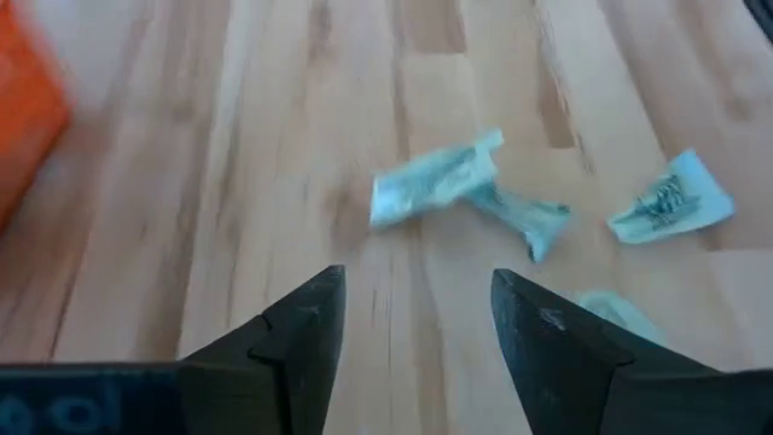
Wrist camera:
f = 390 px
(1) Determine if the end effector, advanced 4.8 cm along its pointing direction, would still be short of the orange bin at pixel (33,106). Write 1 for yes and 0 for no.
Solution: 1
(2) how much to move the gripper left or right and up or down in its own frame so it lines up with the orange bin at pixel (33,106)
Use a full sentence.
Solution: To line the gripper up with the orange bin at pixel (33,106) in its own frame, it should move 16.2 cm left and 4.5 cm up.
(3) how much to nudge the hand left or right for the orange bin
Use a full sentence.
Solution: Compared with the fingertips, the orange bin sits off to the side by 16.2 cm left.
